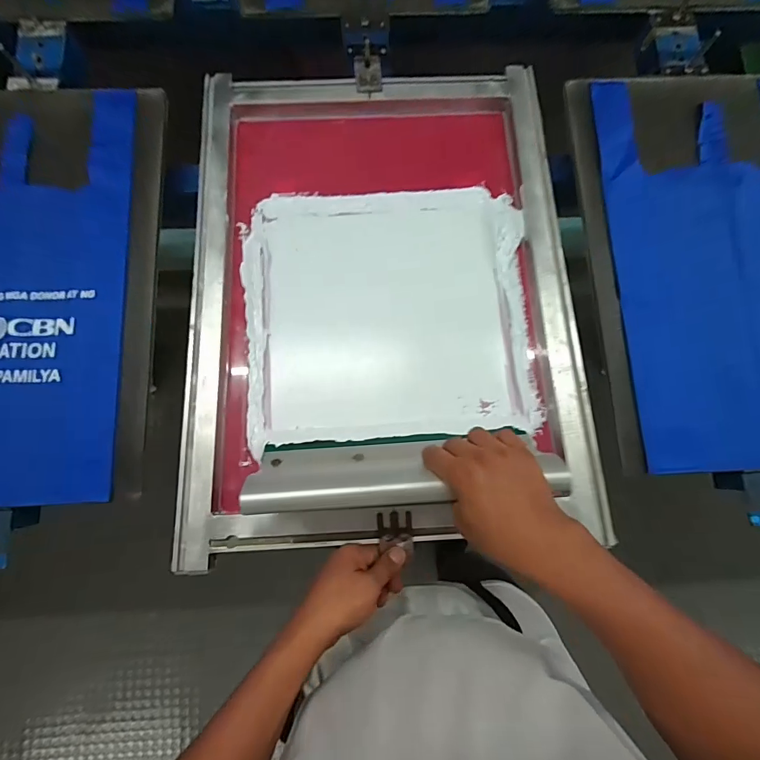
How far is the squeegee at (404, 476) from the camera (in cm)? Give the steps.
Endpoints: (243, 483), (563, 464)
Actual span ≈ 34.1 cm
Span in the image = √((563 - 243)² + (483 - 464)²) = 321 px
Focal length ≈ 420 px
Distance = focal length · actual span / span in the image = 420 · 34.1 / 321 = 44.6 cm
